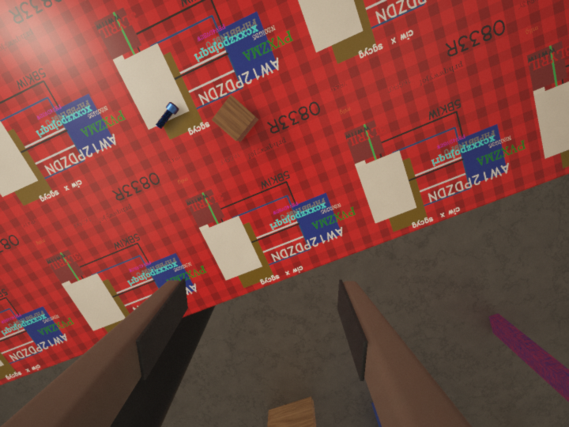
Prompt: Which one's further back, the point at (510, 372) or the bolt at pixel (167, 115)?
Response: The point at (510, 372) sits farther back.

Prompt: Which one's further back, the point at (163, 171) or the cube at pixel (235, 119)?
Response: The point at (163, 171) sits farther back.

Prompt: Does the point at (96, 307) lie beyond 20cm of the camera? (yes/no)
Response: yes

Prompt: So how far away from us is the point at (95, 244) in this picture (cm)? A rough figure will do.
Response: About 26cm from the camera.

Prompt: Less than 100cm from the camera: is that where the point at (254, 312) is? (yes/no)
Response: no

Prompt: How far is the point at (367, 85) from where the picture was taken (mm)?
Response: Looks like 227mm.

